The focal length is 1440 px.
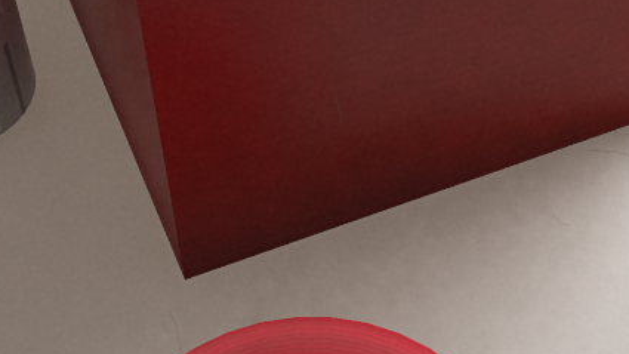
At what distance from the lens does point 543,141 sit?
64.0cm

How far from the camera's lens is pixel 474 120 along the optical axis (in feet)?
1.99

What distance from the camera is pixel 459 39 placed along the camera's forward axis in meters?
0.56

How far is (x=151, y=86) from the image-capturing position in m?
0.51

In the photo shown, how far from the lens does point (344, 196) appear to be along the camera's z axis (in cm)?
61.2

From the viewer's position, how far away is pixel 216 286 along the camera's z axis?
0.61 meters

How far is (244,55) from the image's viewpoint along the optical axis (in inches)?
20.45

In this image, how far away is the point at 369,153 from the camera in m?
0.59
